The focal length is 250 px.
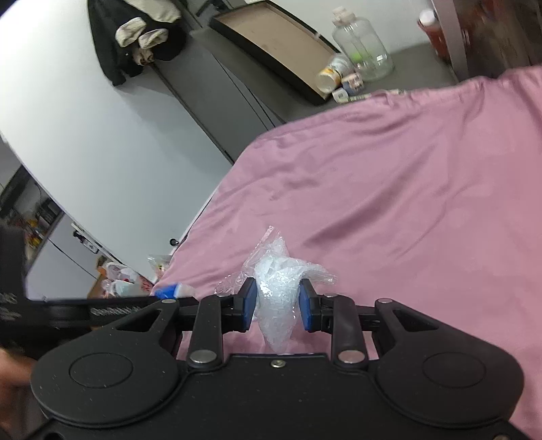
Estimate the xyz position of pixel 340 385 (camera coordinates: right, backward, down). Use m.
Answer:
(0.014, -0.047, 0.036)

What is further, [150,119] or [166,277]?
[150,119]

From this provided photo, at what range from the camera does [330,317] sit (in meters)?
0.092

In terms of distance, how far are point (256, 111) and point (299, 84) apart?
2.133 ft

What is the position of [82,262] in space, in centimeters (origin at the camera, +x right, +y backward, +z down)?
(-187.0, -186.6, 37.5)

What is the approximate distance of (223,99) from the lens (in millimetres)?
1239

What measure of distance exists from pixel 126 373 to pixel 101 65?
1.560 m

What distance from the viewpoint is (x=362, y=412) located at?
1.50 inches

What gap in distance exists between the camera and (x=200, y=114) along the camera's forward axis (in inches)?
55.58

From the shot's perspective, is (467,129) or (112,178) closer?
(467,129)

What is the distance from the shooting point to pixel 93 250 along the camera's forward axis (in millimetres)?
1286

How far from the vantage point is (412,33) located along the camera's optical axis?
58.1cm

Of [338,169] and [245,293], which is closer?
[245,293]

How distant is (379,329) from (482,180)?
211mm

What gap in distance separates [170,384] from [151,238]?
142.6 centimetres

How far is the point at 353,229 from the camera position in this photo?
0.255 metres

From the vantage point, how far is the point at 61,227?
170.4cm

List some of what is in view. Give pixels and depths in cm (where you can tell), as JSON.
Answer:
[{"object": "bedspread", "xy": [407, 203], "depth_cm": 23.4}, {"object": "clear bubble-wrap bag", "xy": [276, 288]}]
